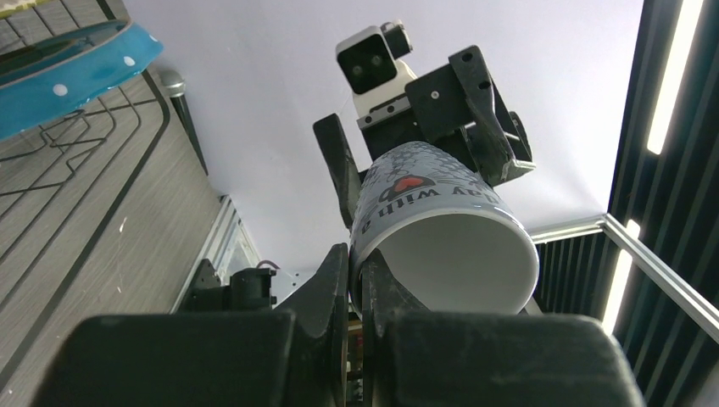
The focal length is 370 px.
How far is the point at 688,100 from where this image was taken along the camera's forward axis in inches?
82.04

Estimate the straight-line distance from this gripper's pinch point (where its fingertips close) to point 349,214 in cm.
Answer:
7.2

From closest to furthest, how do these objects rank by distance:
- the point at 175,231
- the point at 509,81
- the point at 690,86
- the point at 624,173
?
the point at 175,231 < the point at 509,81 < the point at 690,86 < the point at 624,173

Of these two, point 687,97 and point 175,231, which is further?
point 687,97

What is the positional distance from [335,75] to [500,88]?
13.84 inches

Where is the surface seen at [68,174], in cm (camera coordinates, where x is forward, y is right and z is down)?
(43.1, -34.7, -3.6)

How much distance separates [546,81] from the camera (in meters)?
0.77

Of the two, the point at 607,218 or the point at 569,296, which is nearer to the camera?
the point at 607,218

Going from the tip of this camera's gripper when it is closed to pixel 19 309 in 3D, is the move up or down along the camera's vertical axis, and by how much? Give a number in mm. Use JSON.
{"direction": "down", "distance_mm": 82}

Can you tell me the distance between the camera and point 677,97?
2101mm

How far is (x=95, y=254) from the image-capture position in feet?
1.46

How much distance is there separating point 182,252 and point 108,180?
0.18m

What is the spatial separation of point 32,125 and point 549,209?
1.02 m

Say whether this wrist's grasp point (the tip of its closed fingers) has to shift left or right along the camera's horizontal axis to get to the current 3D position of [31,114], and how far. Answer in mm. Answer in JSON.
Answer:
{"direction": "left", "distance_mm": 210}

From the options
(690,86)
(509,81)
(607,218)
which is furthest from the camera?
(690,86)

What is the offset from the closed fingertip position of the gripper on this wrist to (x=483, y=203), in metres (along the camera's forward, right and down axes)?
(-0.025, 0.045, -0.018)

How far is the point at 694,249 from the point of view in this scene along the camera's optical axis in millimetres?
2221

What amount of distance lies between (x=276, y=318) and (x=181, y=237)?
0.68 m

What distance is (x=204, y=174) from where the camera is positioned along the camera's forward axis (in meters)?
0.78

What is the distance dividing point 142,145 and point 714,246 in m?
2.86

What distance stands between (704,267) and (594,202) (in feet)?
6.38

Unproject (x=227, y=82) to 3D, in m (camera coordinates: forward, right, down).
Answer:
(0.734, -0.265, -0.245)

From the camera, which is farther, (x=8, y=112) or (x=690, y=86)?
(x=690, y=86)

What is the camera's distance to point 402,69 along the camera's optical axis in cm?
30.8

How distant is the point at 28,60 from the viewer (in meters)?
0.28

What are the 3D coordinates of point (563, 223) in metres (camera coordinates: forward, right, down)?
(0.995, 0.557, 0.052)

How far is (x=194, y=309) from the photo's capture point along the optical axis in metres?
0.60
